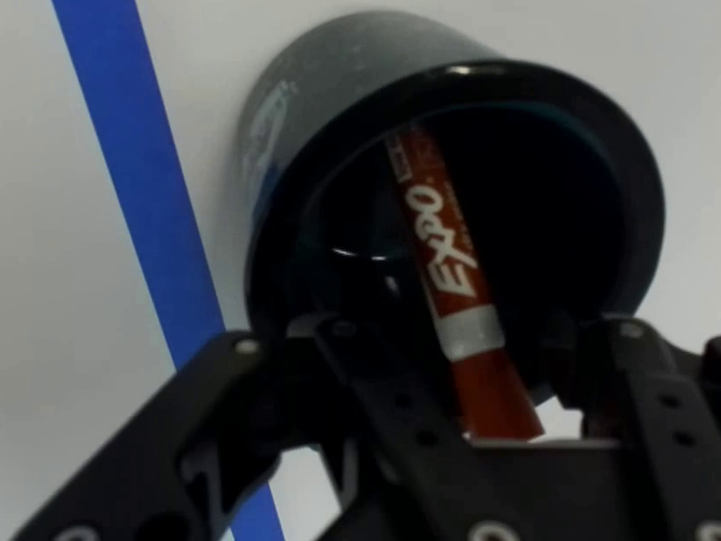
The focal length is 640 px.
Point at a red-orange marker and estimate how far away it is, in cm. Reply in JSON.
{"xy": [438, 231], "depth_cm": 17.3}
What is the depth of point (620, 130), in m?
0.143
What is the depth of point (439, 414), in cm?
9.4
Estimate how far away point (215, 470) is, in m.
0.100
